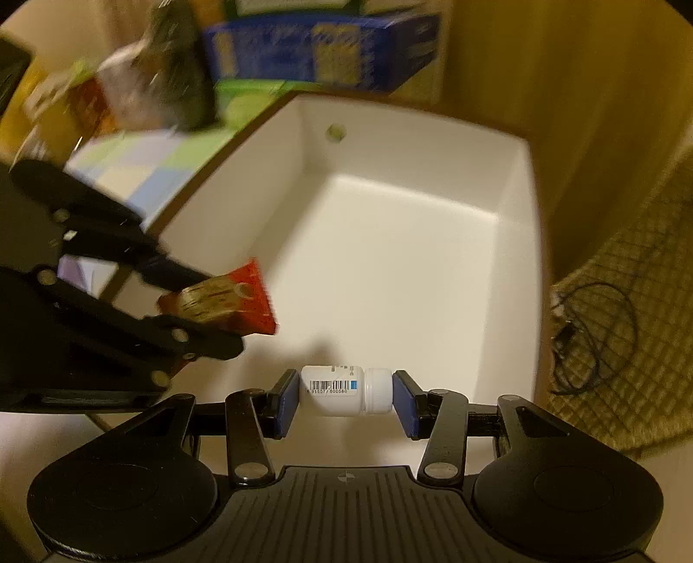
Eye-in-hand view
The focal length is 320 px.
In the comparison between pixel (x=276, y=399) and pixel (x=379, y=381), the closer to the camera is pixel (x=276, y=399).
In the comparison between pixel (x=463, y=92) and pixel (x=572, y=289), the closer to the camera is pixel (x=463, y=92).
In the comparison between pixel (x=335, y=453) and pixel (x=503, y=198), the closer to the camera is pixel (x=335, y=453).
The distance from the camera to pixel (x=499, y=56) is 0.38 m.
